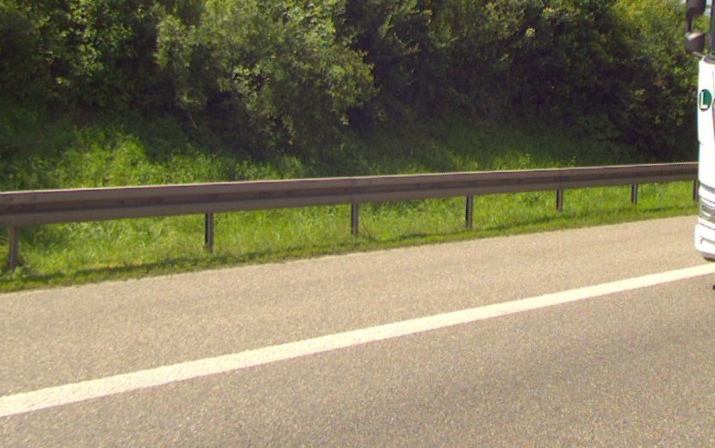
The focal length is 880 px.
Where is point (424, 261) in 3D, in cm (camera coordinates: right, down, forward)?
(69, 37, 910)

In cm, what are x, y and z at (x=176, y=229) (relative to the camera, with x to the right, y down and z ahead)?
(-231, 5, 1126)

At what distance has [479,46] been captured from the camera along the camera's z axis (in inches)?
733

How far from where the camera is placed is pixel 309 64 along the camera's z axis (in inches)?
543

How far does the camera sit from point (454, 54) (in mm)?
18267

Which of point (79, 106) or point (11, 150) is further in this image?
point (79, 106)

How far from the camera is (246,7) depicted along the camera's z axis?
528 inches

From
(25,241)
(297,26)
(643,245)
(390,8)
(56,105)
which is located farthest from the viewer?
(390,8)

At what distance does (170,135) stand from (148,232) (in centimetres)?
254

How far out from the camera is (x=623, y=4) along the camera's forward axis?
20595mm

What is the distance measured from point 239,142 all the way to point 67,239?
4242 millimetres

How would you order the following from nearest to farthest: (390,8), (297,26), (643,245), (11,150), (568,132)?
(643,245), (11,150), (297,26), (390,8), (568,132)

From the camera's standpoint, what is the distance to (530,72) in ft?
64.9

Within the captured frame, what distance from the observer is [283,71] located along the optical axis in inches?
534

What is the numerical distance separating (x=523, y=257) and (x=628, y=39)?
43.5ft

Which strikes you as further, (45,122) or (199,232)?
(45,122)

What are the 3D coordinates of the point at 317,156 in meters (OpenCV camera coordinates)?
(-0.65, -1.07, 14.42)

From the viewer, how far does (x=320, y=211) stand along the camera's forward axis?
10.5 metres

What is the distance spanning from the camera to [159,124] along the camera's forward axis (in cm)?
1323

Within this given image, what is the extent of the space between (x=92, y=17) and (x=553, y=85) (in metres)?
10.9

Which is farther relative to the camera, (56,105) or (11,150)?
(56,105)

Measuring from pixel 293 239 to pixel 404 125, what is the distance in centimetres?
737

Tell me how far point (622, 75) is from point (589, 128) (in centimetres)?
165
